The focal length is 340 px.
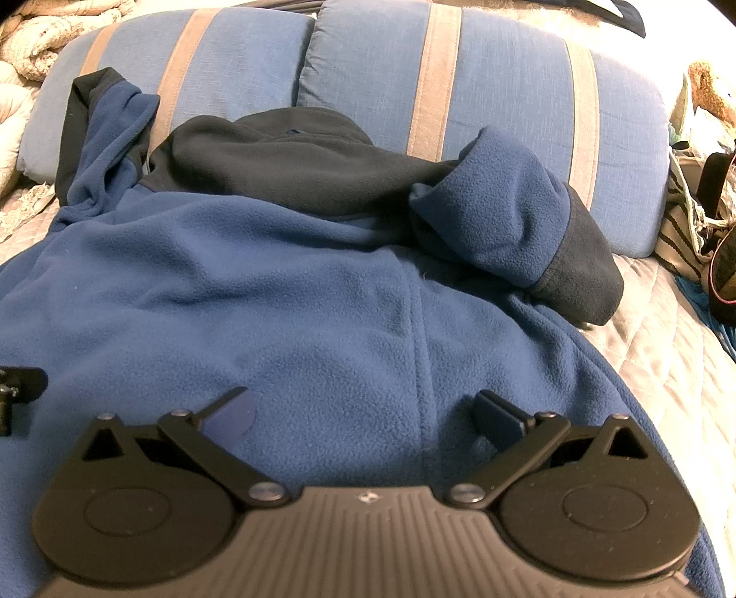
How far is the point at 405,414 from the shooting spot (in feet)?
0.422

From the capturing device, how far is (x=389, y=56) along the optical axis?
1.191 feet

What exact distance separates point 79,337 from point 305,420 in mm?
121

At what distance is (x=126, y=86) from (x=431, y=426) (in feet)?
1.641

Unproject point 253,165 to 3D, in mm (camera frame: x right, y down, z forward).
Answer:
(-110, -147, 300)

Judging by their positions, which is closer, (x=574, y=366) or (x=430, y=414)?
(x=430, y=414)

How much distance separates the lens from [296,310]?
0.180 m

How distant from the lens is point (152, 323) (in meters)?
0.147

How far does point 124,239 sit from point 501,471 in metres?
0.243

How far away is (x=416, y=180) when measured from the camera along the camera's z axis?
276mm

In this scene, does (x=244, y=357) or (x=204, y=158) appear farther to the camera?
(x=204, y=158)

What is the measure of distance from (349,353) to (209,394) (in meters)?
0.062

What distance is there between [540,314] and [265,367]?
18.5 centimetres

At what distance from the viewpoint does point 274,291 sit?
0.189 meters

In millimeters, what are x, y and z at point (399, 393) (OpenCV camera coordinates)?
(13, 31, 135)

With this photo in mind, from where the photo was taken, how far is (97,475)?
5.0cm

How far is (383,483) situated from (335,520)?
0.218 ft

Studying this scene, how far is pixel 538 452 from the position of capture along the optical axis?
0.069 metres

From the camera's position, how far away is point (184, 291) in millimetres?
177

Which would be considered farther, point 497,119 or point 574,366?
point 497,119

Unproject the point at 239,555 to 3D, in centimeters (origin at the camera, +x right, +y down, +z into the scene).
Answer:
(-1.9, 3.7, 4.1)

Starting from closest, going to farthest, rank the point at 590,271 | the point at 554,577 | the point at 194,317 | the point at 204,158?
1. the point at 554,577
2. the point at 194,317
3. the point at 590,271
4. the point at 204,158

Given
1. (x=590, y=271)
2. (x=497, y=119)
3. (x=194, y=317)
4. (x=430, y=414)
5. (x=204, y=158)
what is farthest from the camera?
(x=497, y=119)
